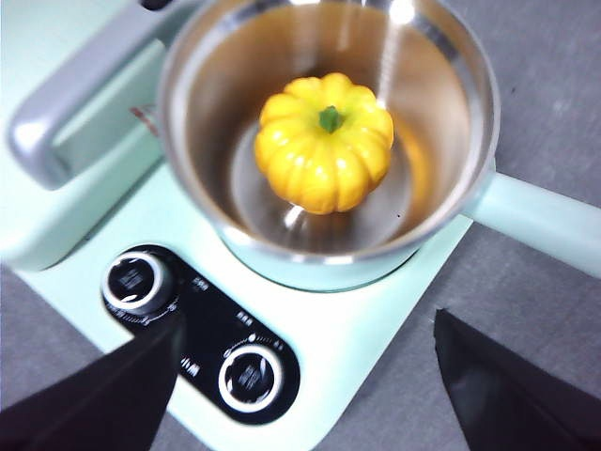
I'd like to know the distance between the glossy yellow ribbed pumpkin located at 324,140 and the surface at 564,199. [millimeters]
120 mm
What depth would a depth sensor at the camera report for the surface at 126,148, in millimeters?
252 mm
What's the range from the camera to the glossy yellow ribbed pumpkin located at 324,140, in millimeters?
225 mm
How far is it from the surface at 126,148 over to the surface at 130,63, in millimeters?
50 mm
